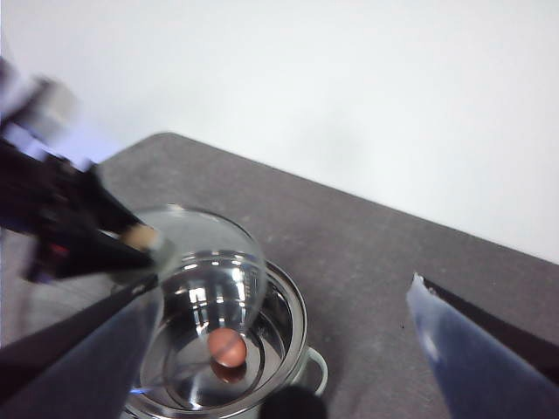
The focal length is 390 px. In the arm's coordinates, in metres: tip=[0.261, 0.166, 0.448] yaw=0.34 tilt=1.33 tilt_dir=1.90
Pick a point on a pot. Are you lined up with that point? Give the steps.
Pot: at (295, 308)
Where the gripper would land, going straight down: below the image
Error right in the image ≈ 0.032 m
Error up in the image ≈ 0.236 m
Image right, in the arm's axes = (cos(yaw), sin(yaw)) = (cos(0.34), sin(0.34)) = (0.943, 0.333)
Image up, in the arm's axes = (-sin(yaw), cos(yaw)) = (-0.333, 0.943)
Move = error right · image right + error up · image up = 0.032 · (0.943, 0.333) + 0.236 · (-0.333, 0.943) = (-0.048, 0.233) m
New position = tip + move = (0.261, 0.166) + (-0.048, 0.233) = (0.213, 0.399) m
Distance to move = √((-0.048)² + 0.233²) = 0.238 m
Lined up (within 0.02 m)? 0.238 ≥ 0.02, so no
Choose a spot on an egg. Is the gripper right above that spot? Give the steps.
Egg: at (228, 346)
Where the gripper would land, going straight down: below the image
Error right in the image ≈ -0.050 m
Error up in the image ≈ 0.228 m
Image right, in the arm's axes = (cos(yaw), sin(yaw)) = (cos(0.34), sin(0.34)) = (0.943, 0.333)
Image up, in the arm's axes = (-sin(yaw), cos(yaw)) = (-0.333, 0.943)
Move = error right · image right + error up · image up = -0.050 · (0.943, 0.333) + 0.228 · (-0.333, 0.943) = (-0.123, 0.198) m
New position = tip + move = (0.261, 0.166) + (-0.123, 0.198) = (0.138, 0.364) m
Distance to move = √((-0.123)² + 0.198²) = 0.233 m
Lined up (within 0.02 m)? 0.233 ≥ 0.02, so no
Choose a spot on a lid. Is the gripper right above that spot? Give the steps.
Lid: at (213, 253)
Where the gripper would land, going straight down: below the image
Error right in the image ≈ -0.081 m
Error up in the image ≈ 0.317 m
Image right, in the arm's axes = (cos(yaw), sin(yaw)) = (cos(0.34), sin(0.34)) = (0.943, 0.333)
Image up, in the arm's axes = (-sin(yaw), cos(yaw)) = (-0.333, 0.943)
Move = error right · image right + error up · image up = -0.081 · (0.943, 0.333) + 0.317 · (-0.333, 0.943) = (-0.182, 0.272) m
New position = tip + move = (0.261, 0.166) + (-0.182, 0.272) = (0.079, 0.438) m
Distance to move = √((-0.182)² + 0.272²) = 0.327 m
Lined up (within 0.02 m)? 0.327 ≥ 0.02, so no
